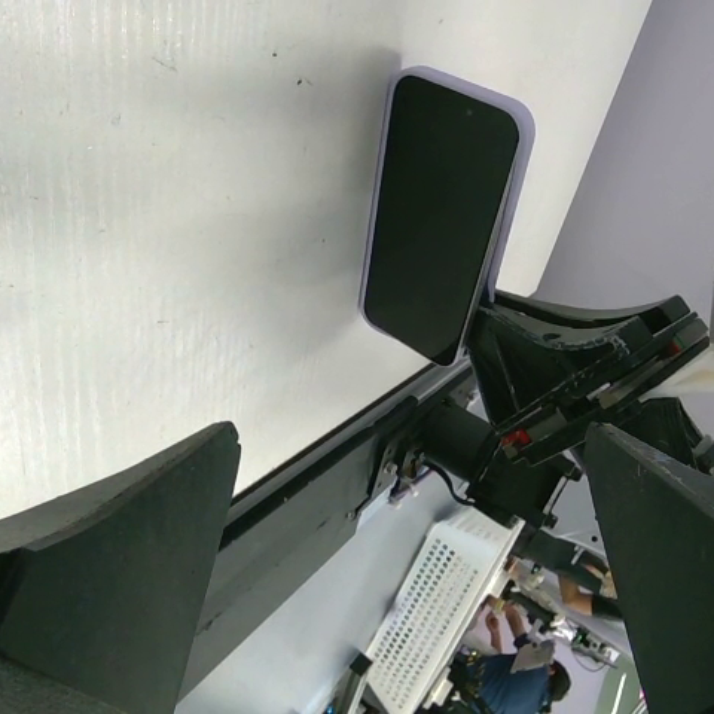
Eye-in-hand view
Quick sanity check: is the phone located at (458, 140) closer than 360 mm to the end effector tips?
yes
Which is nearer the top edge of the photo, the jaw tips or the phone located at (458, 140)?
the phone located at (458, 140)
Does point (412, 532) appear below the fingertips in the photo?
yes
